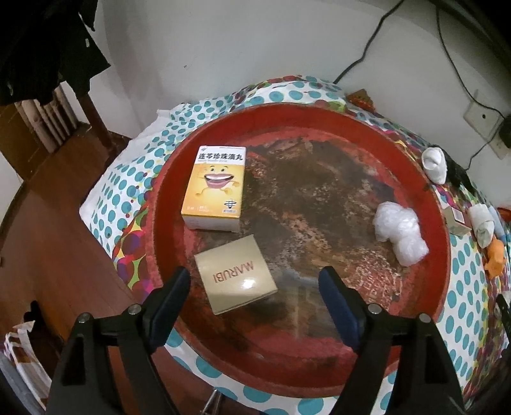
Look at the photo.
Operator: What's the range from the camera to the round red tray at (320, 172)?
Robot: 9 inches
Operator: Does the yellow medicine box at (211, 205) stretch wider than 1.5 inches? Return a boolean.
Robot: true
